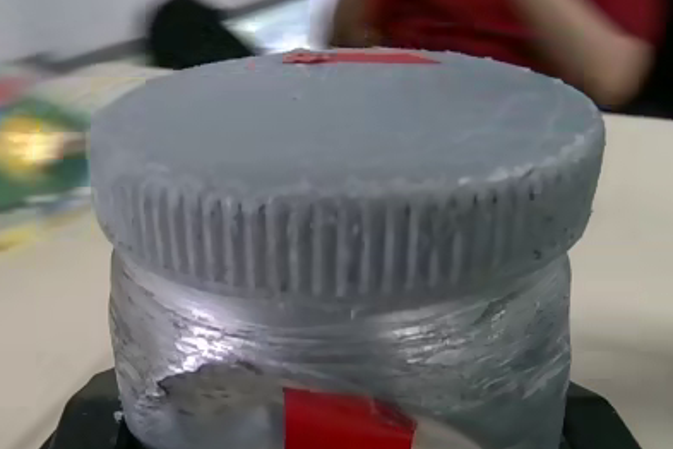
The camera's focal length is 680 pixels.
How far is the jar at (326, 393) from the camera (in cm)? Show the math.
Real size ≈ 4.4 cm
Edge pixels: (120, 393), (564, 393)
Size in the image = 564 − 120 = 444 px
Distance = focal length × real size ÷ size in the image = 680 × 4.4 ÷ 444 = 6.7 cm
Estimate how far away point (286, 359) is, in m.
0.058
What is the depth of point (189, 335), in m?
0.061
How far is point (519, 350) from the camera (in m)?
0.060
